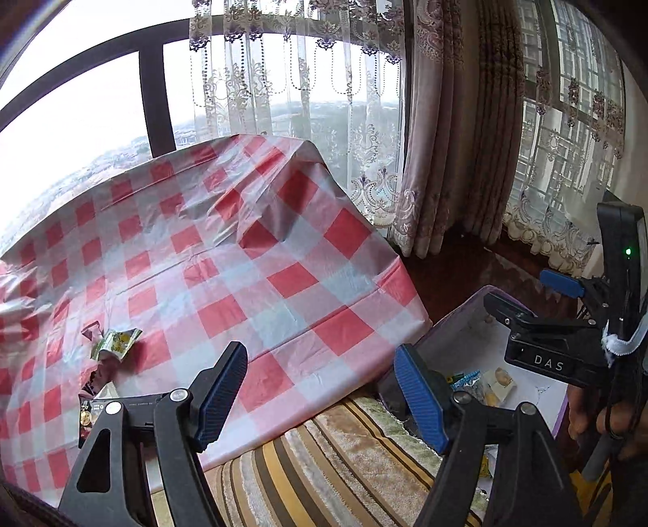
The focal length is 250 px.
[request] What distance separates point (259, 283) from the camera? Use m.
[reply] Point (259, 283) sits about 0.356 m away.
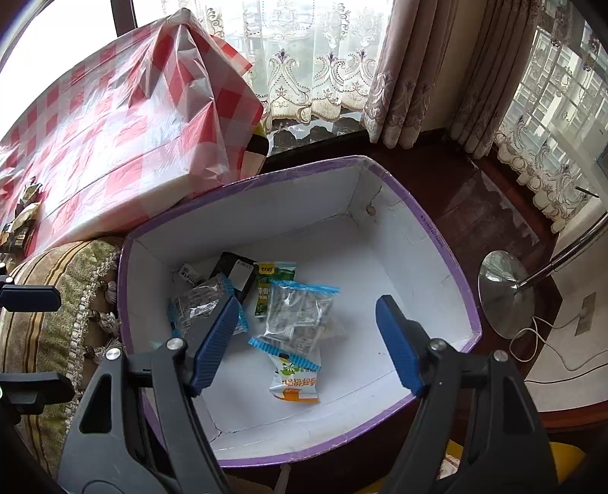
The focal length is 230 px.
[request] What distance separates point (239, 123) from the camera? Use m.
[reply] Point (239, 123) sits about 0.441 m away.
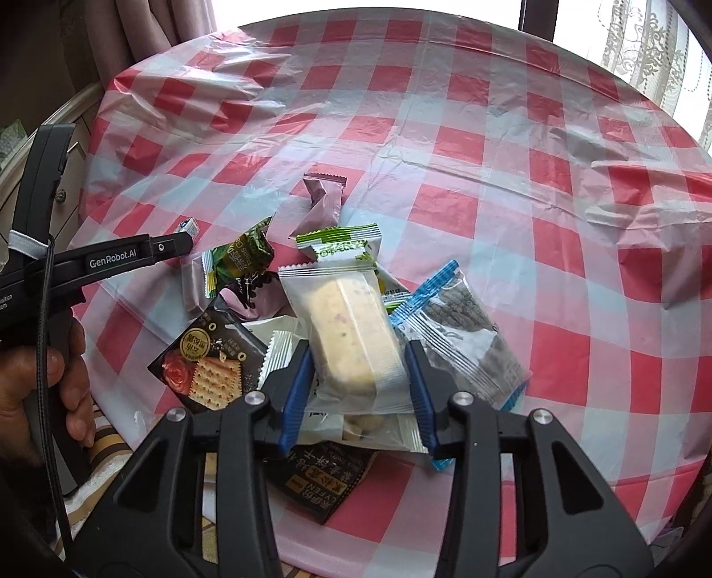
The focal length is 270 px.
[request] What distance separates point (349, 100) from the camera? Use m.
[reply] Point (349, 100) sits about 0.335 m away.
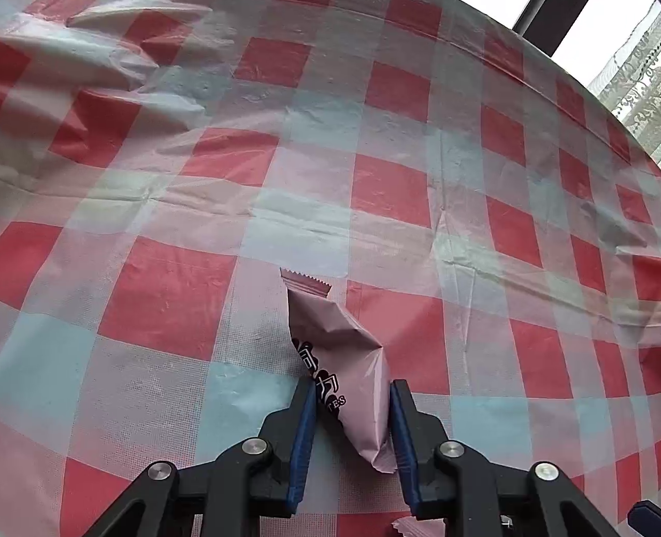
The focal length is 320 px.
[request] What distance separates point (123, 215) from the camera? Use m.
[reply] Point (123, 215) sits about 0.153 m away.
